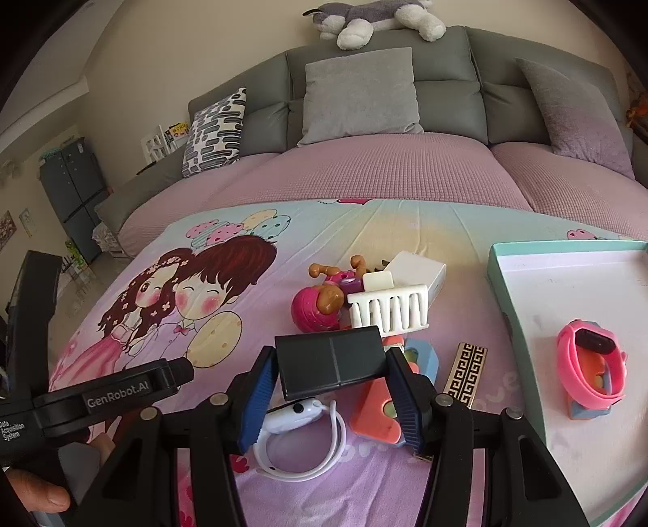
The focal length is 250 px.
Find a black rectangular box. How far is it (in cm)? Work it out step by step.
Location: (330, 361)
Endpoints: (278, 369), (384, 349)
Apparent size = sqrt((384 - 278)^2 + (369 - 349)^2) = 108 px
Real size ≈ 4.9 cm
Distance from the camera = focal length * real size / apparent size = 250 * 4.9 / 108 = 11.3 cm
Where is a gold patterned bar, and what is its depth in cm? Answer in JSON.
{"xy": [466, 373], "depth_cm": 12.9}
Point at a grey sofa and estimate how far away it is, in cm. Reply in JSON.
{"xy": [451, 111], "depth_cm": 59.6}
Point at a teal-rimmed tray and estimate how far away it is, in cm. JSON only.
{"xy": [500, 280], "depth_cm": 15.6}
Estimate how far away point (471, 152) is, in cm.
45.6
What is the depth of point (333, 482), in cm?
11.3
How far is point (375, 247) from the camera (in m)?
0.252
